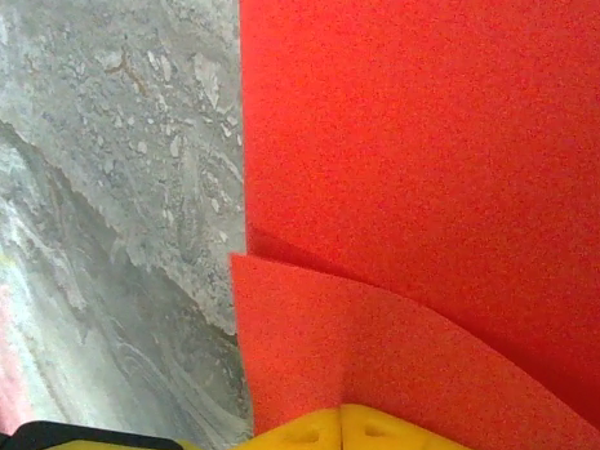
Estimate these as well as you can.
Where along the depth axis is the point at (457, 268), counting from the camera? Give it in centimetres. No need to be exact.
7cm
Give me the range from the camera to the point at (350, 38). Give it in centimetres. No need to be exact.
7cm
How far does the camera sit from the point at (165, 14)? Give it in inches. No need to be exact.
4in
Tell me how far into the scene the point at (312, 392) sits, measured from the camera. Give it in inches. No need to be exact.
4in
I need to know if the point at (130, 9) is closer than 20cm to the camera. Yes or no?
yes
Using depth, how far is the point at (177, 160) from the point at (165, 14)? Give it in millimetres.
31mm
